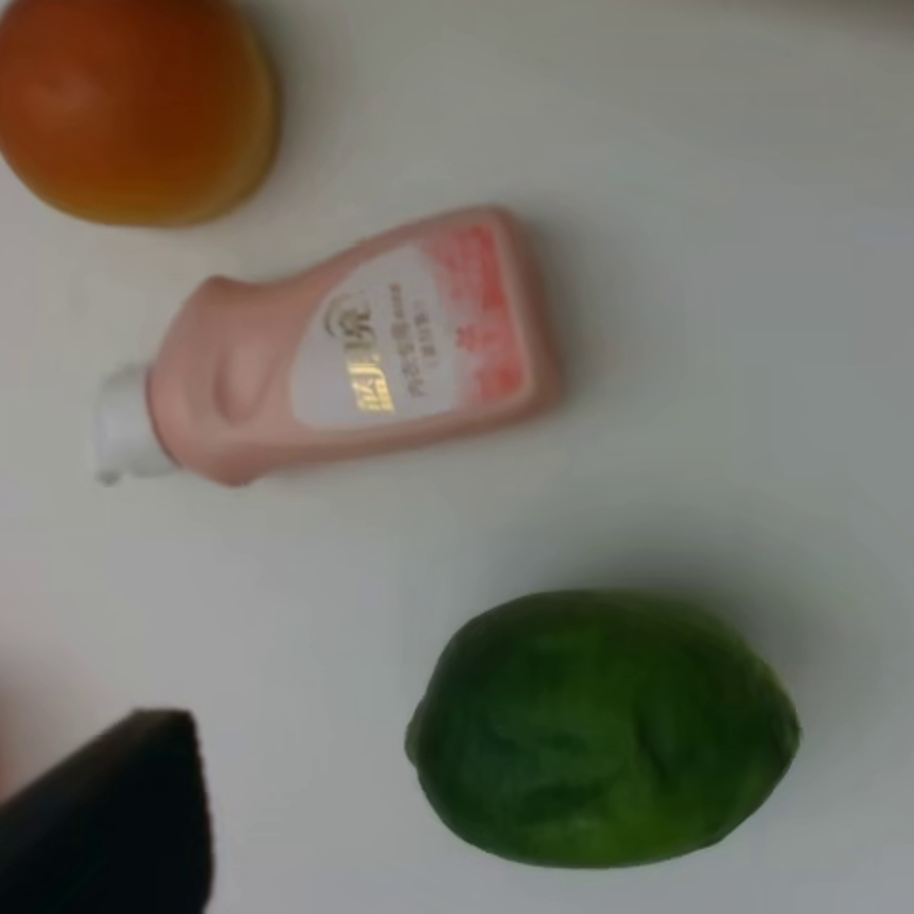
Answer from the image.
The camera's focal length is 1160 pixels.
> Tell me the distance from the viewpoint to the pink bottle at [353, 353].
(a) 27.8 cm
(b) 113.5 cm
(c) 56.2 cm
a
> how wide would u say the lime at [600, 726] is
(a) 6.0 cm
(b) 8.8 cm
a
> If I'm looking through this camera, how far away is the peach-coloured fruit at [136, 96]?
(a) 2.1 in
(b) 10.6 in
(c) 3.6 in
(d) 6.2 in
b
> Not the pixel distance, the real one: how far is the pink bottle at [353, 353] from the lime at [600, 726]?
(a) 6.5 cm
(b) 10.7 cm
b
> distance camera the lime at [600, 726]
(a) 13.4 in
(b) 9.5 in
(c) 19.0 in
b
